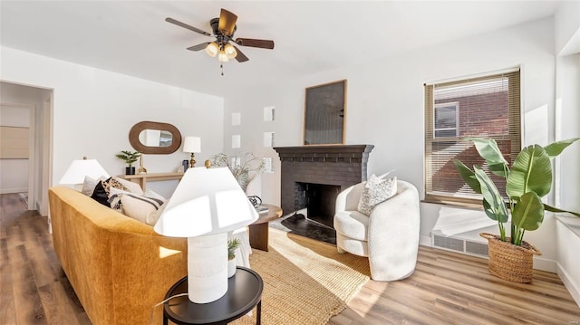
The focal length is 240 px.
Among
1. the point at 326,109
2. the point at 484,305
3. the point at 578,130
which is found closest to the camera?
the point at 484,305

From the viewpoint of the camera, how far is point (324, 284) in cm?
204

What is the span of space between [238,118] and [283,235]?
2838 millimetres

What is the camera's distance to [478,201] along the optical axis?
2.69 m

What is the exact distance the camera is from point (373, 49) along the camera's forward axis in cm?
301

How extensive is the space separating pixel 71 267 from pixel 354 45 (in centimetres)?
347

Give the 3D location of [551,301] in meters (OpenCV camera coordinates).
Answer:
(1.98, 1.05, 1.80)

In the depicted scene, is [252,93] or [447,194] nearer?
[447,194]

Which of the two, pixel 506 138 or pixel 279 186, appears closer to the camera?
pixel 506 138

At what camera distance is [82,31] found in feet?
8.59

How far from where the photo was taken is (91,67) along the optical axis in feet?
12.1

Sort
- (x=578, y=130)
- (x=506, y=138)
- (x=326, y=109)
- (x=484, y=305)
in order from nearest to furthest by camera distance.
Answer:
(x=484, y=305), (x=578, y=130), (x=506, y=138), (x=326, y=109)

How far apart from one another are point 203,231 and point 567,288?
291 cm

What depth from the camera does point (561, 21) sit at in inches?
84.5

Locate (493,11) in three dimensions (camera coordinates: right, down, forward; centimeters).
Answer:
(190, -142, 223)

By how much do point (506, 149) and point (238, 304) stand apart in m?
3.07

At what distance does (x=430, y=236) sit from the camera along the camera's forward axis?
2.89 m

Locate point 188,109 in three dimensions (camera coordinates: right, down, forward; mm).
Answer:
(-2113, -1090, 4949)

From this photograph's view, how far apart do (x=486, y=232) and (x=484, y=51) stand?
1980 millimetres

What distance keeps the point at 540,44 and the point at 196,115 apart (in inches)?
206

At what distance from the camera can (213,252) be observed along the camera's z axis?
1.04 m

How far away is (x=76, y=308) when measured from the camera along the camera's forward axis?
175 cm
